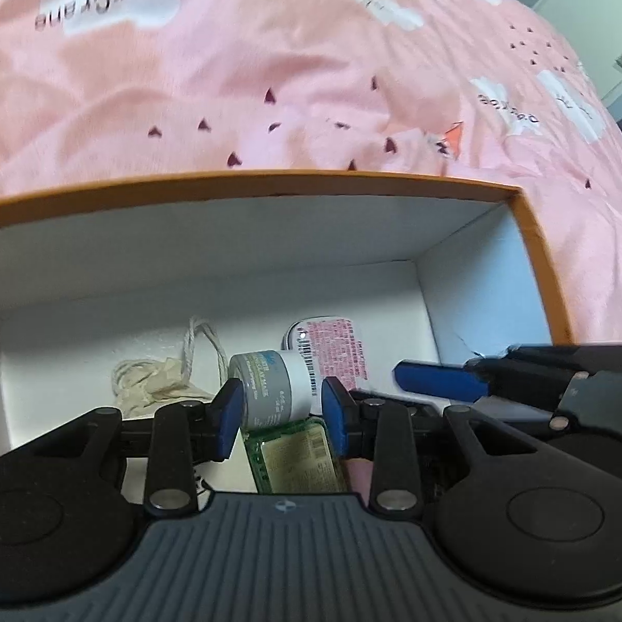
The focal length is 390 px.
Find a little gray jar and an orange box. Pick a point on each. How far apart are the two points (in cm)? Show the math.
Little gray jar: at (271, 387), depth ≈ 18.5 cm
Orange box: at (536, 239), depth ≈ 18.3 cm
Gap across the image ≈ 16.8 cm
Depth gap = 18.5 - 18.3 = 0.2 cm
Straight-line distance = √(gap across the image² + depth gap²) = √(16.8² + 0.2²) = 16.8 cm
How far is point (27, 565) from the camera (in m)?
0.036
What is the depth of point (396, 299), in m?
0.267
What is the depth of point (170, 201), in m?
0.123
